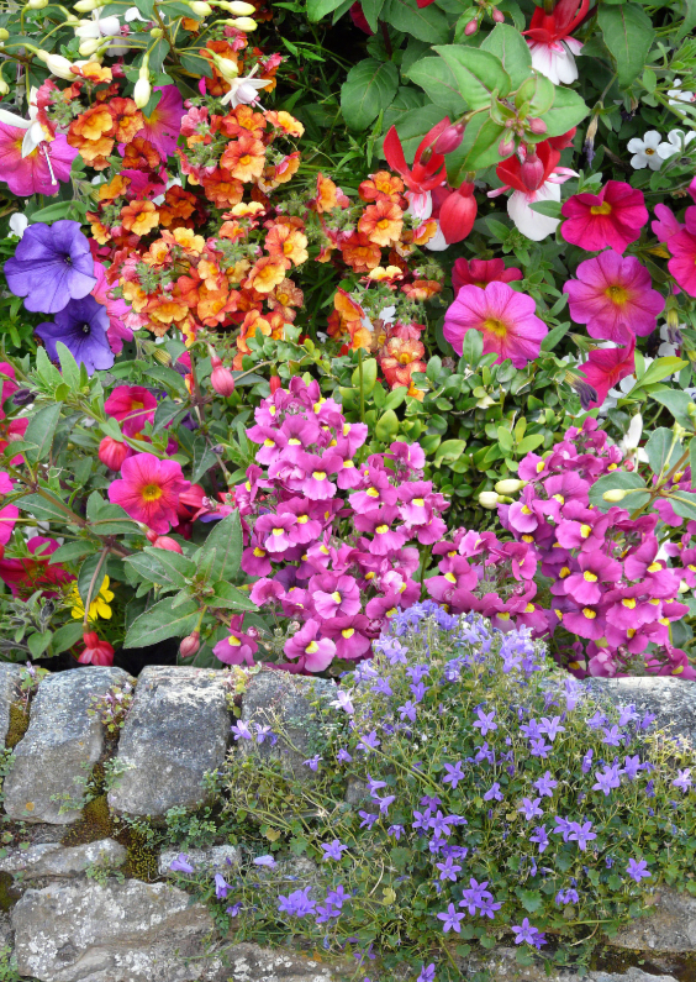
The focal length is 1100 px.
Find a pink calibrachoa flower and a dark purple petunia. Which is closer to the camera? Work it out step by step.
Pink calibrachoa flower: pixel (496, 323), depth ~ 61.9 cm
Dark purple petunia: pixel (80, 334), depth ~ 72.2 cm
Comparison: 61.9 < 72.2
Closer to the camera: pink calibrachoa flower
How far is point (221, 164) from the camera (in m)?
0.649
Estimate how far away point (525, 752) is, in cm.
45.9
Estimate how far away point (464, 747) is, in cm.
46.2
